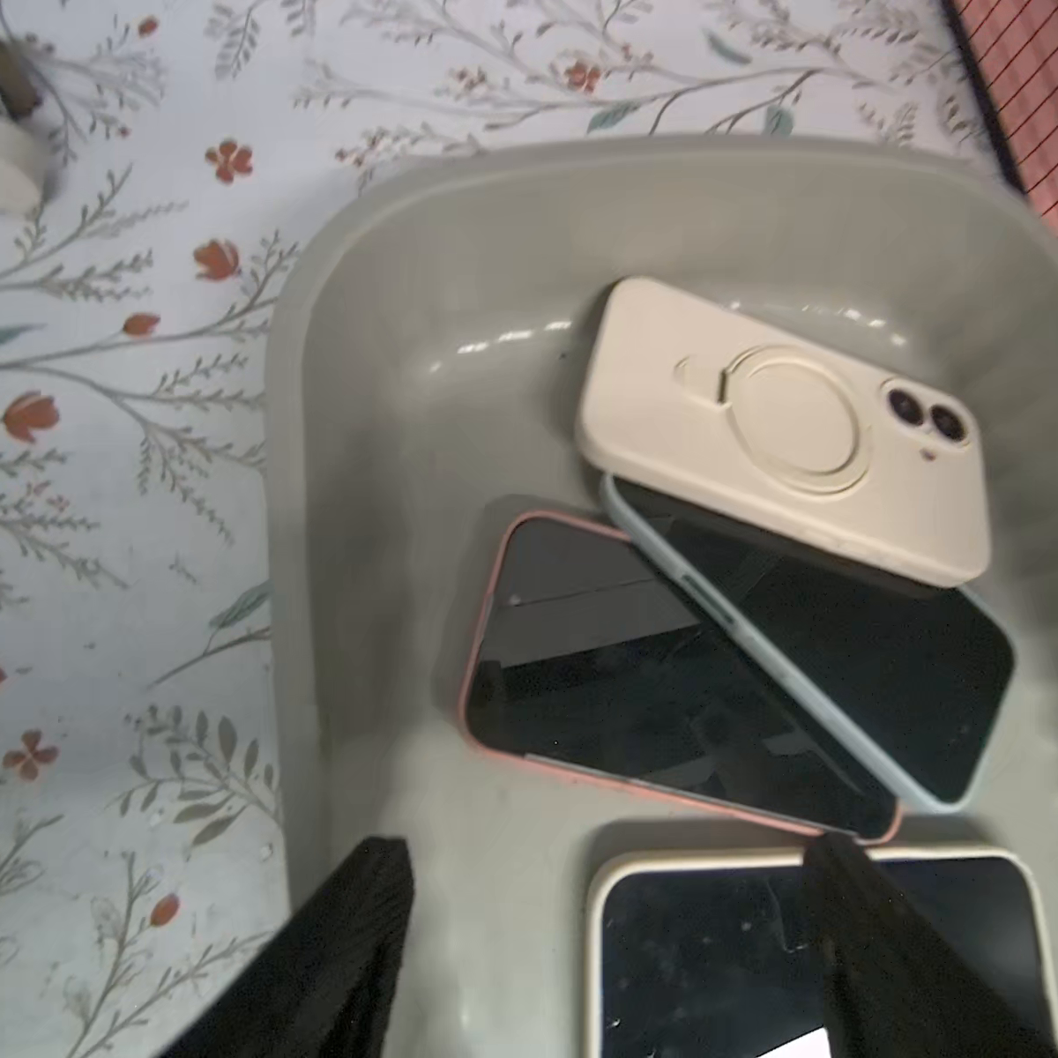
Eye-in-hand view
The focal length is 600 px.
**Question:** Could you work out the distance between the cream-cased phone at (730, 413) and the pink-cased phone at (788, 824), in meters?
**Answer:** About 0.125 m.

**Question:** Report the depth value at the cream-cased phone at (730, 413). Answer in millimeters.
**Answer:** Estimated at 198 mm.

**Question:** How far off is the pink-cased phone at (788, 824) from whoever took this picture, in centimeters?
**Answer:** That's 18.7 cm.

